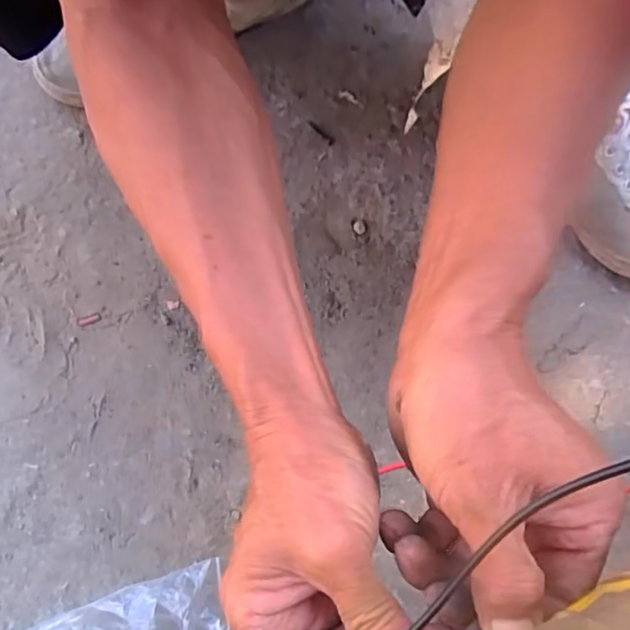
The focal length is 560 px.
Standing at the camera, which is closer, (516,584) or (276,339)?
(516,584)

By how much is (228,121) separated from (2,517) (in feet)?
1.116

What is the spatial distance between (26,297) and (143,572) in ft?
0.861

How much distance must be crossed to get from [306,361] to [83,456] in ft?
0.859

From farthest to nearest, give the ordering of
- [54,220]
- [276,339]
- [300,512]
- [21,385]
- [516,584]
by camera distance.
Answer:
[54,220]
[21,385]
[276,339]
[300,512]
[516,584]

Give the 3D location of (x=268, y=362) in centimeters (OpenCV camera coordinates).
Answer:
(-2.4, 2.5, 26.8)

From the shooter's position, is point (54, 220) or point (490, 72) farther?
point (54, 220)

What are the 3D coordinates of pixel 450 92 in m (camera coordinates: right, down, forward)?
(0.067, -0.109, 0.336)

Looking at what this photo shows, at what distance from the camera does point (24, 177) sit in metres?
0.527

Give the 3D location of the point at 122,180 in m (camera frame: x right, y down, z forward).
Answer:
(-0.105, -0.067, 0.315)

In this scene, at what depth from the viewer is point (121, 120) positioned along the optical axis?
30.6 cm

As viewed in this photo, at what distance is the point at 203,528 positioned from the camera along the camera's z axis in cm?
42.4

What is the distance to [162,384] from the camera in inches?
18.67

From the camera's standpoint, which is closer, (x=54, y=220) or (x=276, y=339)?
(x=276, y=339)

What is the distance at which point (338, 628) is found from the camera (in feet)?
0.791

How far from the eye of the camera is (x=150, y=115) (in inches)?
11.77

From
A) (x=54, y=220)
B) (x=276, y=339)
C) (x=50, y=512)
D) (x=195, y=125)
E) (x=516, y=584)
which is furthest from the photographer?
(x=54, y=220)

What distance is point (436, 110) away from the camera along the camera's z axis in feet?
1.949

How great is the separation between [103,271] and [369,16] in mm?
355

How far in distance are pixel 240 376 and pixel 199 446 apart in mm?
214

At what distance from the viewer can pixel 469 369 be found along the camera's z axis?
0.230m

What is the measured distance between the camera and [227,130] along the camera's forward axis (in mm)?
312

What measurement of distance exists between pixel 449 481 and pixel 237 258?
14.7 cm
